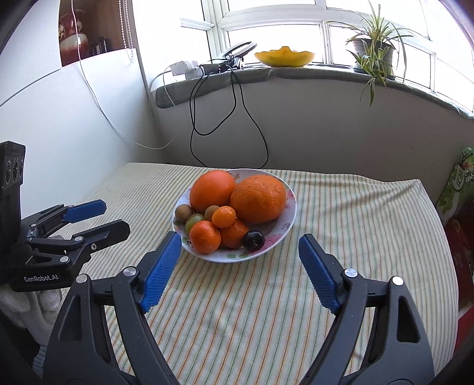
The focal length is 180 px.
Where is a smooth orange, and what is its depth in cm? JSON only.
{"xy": [214, 186], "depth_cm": 24.6}
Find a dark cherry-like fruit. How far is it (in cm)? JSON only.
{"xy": [254, 240], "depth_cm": 19.3}
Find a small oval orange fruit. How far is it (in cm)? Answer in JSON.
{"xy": [204, 235], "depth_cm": 19.0}
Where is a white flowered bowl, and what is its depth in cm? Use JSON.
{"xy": [274, 230], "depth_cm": 22.3}
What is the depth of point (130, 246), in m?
0.254
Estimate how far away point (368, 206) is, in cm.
24.2
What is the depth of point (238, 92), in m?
0.472
